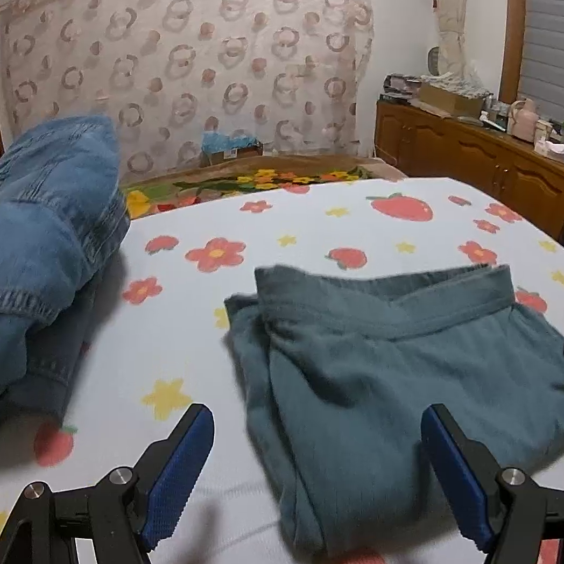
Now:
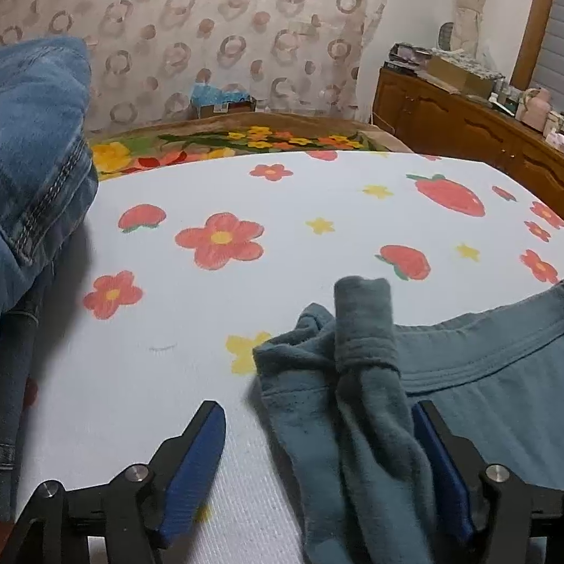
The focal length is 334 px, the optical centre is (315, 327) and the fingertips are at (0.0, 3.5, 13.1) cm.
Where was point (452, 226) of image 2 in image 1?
[397, 230]
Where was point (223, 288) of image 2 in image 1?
[215, 282]
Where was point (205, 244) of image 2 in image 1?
[205, 258]
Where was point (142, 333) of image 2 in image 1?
[163, 311]
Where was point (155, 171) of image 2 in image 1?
[170, 212]
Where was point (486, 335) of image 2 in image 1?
[392, 298]
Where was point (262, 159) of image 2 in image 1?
[250, 197]
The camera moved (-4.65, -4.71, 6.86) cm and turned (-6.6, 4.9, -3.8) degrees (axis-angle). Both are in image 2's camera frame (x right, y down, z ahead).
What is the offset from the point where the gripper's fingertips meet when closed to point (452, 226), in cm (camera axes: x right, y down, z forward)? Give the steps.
In image 1: (397, 230)
Lens distortion: too large to triangulate
Estimated depth ≈ 23.8 cm
Right of the camera ≈ 10.8 cm
Down from the camera ≈ -8.0 cm
Offset = (right, down, depth) - fingertips = (10.8, -8.0, 23.8) - (0.0, 3.5, 13.1) = (10.8, -11.5, 10.7) cm
Is that point where the fingertips would close? no
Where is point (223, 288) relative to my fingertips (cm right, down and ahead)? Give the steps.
In image 1: (215, 282)
Lens distortion: small
Corrected for the turn = (215, 282) rotated by (6.6, -4.9, 3.8) degrees = (185, 232)
Shift in y = 232 - 288 = -56 px
Pixels from centre = 232 - 327 = -95 px
Depth = (focal length * move down - pixels from centre * move ahead) / shift = (334 * (-4.71) - (-95) * 6.86) / (-56) = (-1573.14 - (-651.7)) / (-56) = -921.44 / (-56) = 16.5 cm
Right of the camera ≈ -4.7 cm
Down from the camera ≈ -2.0 cm
Offset = (right, down, depth) - fingertips = (-4.7, -2.0, 16.5) - (0.0, 3.5, 13.1) = (-4.7, -5.5, 3.4) cm
Is that point where the fingertips would close? no
